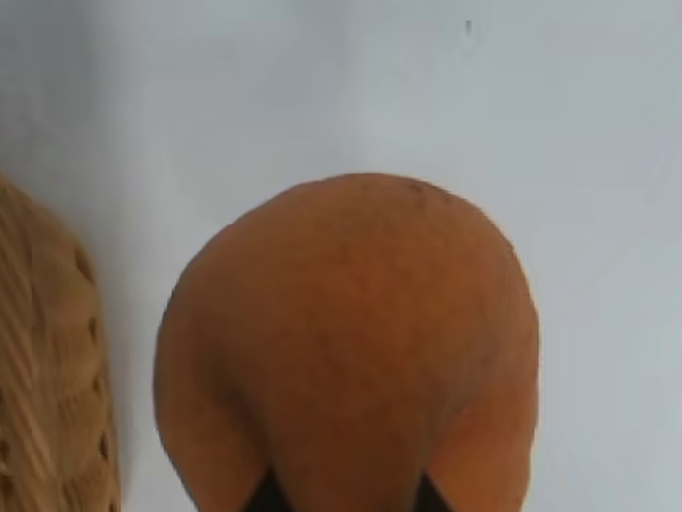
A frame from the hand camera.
Need depth of point 415,116 from the camera. Report lengths in cm. Answer in a sentence.
The picture puts point 415,116 at a depth of 23.6 cm.
Need depth of point 35,64 from the camera. Report lengths in cm. Answer in a sentence.
The picture puts point 35,64 at a depth of 25.8 cm.
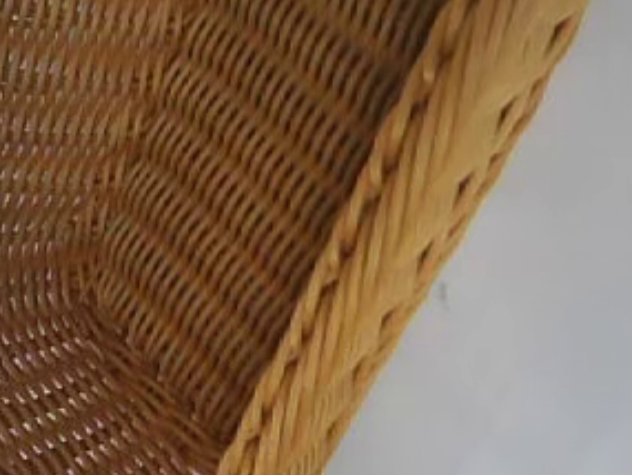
Need depth of point 471,431 from the camera. Report lengths in cm. Answer in a sentence.
The picture puts point 471,431 at a depth of 32.8 cm.
Need depth of point 586,25 from the camera. Report lengths in cm. Answer in a sentence.
The picture puts point 586,25 at a depth of 28.8 cm.
